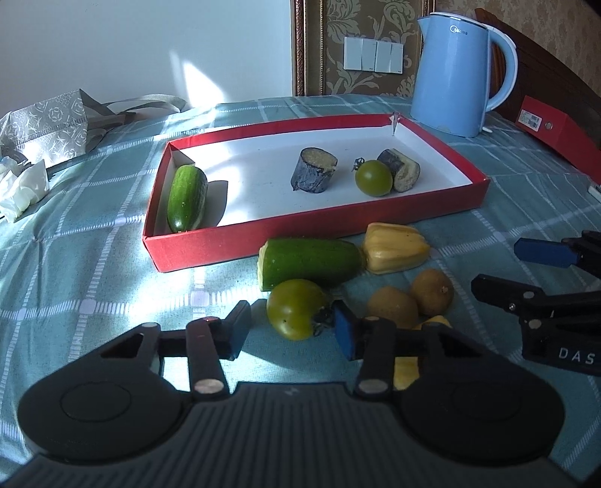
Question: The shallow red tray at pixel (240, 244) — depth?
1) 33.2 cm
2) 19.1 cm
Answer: 2)

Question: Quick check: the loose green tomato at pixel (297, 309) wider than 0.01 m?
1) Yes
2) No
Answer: 1)

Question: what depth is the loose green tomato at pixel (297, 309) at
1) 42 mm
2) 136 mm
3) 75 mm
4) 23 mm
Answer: 2)

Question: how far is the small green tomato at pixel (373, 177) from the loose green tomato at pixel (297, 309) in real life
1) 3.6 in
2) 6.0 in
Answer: 2)

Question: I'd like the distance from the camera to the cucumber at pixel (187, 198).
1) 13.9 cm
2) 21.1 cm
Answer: 2)

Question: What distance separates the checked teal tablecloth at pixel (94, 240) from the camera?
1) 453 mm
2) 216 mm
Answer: 2)

